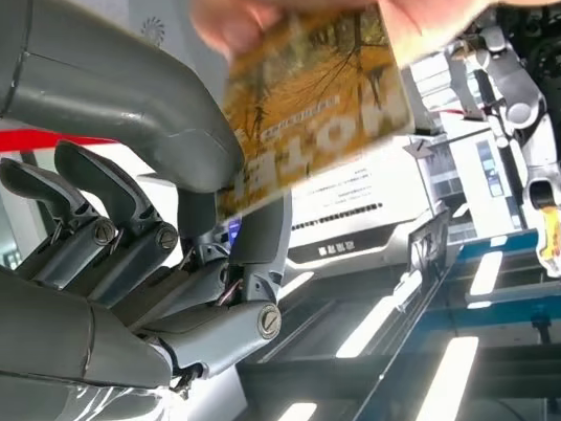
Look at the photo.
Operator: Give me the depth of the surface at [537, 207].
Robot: 1.675 m
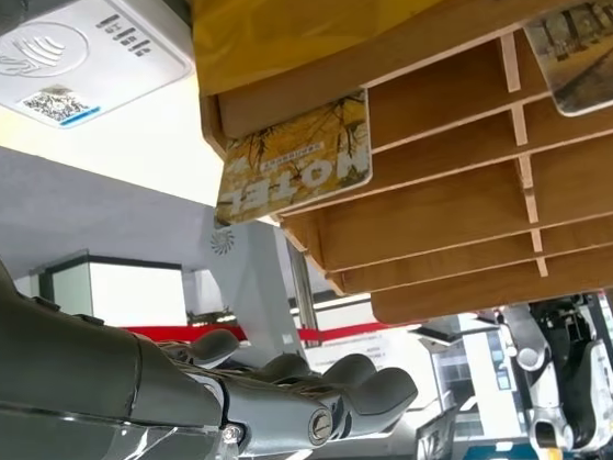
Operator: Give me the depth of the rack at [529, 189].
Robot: 0.201 m
